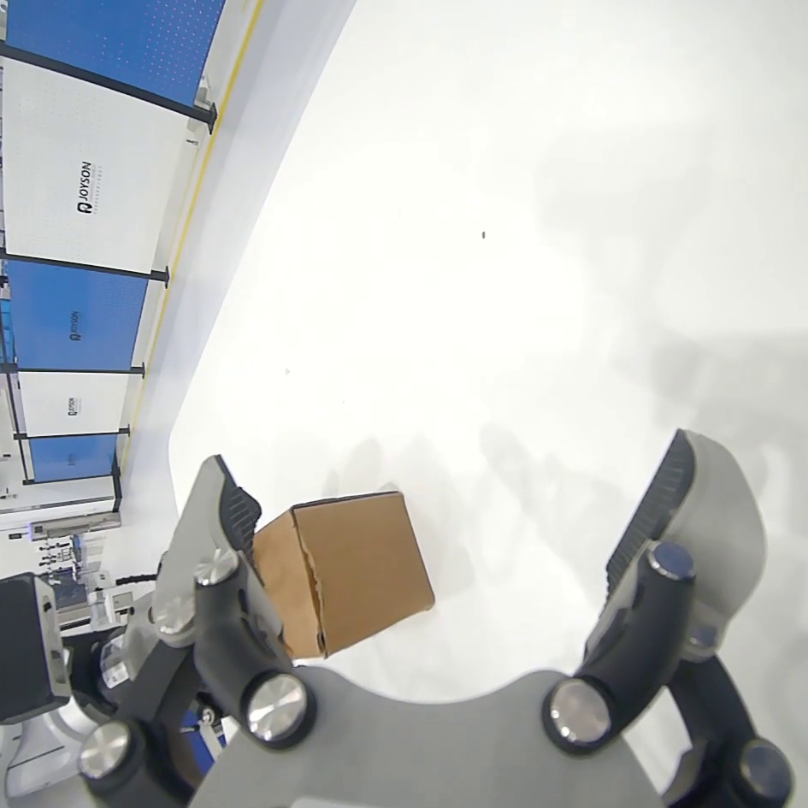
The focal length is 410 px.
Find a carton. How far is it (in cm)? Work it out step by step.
Position in the image: (345, 572)
Edges: (319, 500), (363, 640)
Apparent span = sqrt((363 - 319)^2 + (640 - 500)^2) = 147 px
Real span ≈ 8.3 cm
Distance from the camera = focal length * real span / apparent span = 410 * 8.3 / 147 = 23.1 cm
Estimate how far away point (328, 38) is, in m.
1.625
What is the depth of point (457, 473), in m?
0.252
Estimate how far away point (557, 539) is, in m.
0.206
